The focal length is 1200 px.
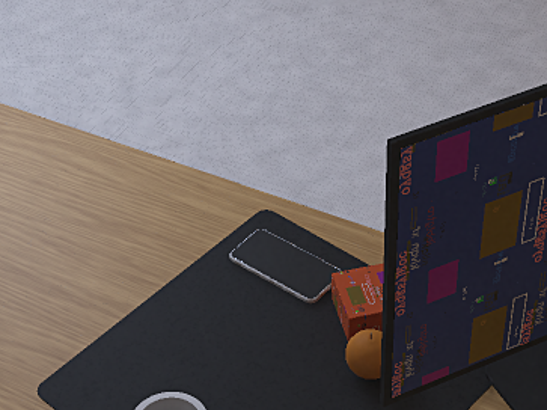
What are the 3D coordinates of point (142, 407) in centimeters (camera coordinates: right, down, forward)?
(-15.4, 23.8, 139.5)

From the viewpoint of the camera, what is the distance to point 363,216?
2721 mm

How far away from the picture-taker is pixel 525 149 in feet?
3.689

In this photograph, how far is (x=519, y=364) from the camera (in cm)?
147.1

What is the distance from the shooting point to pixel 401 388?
1275mm

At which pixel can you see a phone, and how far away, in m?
(285, 266), 1.616 m

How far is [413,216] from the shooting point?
43.76 inches

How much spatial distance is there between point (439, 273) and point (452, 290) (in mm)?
36

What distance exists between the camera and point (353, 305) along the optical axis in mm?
1502

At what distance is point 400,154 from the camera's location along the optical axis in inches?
41.48

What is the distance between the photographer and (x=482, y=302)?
124.4 centimetres

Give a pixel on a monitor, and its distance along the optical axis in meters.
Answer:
(544, 252), 1.238 meters

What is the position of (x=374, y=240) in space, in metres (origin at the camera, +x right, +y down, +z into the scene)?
(0.139, 0.049, 1.662)
